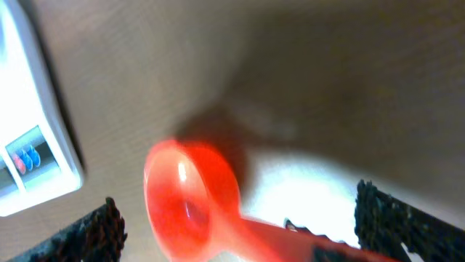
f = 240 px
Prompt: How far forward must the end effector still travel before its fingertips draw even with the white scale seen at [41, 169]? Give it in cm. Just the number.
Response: 10.1

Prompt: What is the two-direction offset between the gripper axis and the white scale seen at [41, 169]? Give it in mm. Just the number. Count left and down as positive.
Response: (169, 47)

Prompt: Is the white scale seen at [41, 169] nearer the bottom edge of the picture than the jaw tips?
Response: no

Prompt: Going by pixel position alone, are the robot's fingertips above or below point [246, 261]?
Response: above

